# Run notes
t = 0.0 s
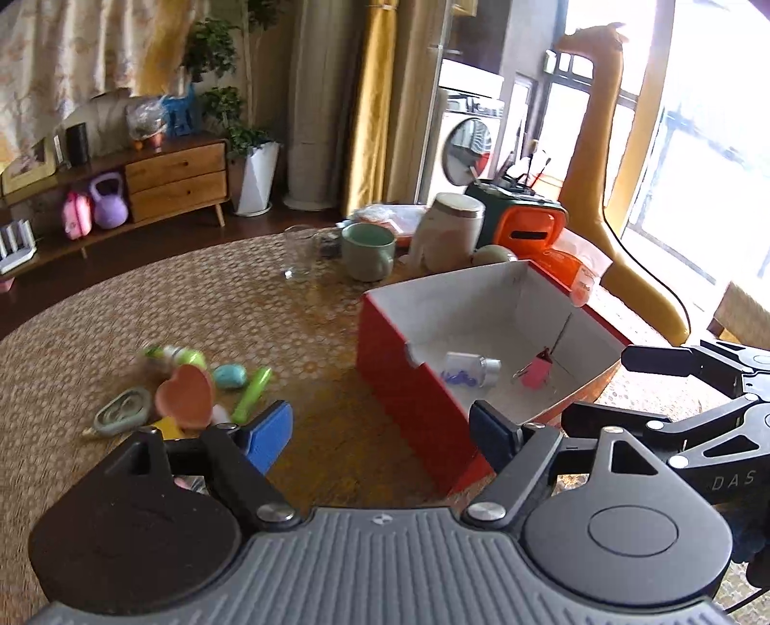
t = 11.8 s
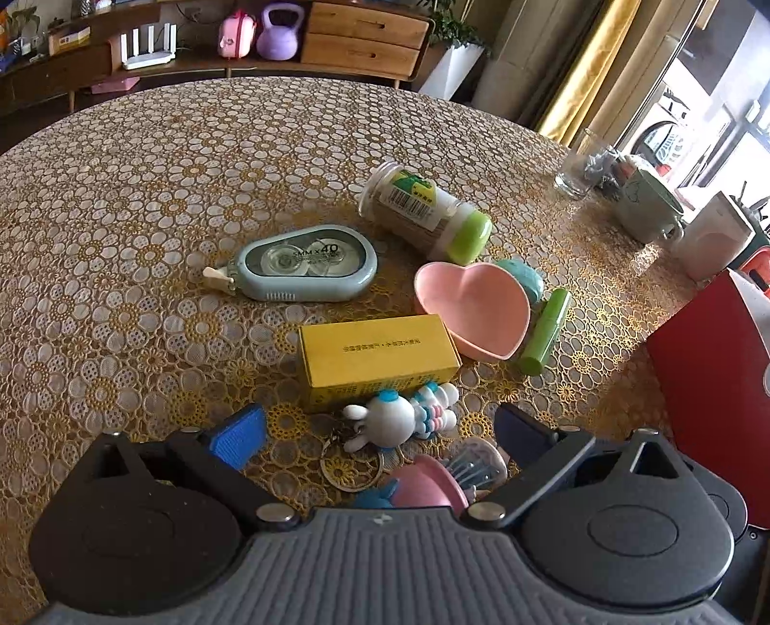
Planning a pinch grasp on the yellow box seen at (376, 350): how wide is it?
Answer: 1.2 inches
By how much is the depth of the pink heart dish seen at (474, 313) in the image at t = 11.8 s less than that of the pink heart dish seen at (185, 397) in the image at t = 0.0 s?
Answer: 4.5 inches
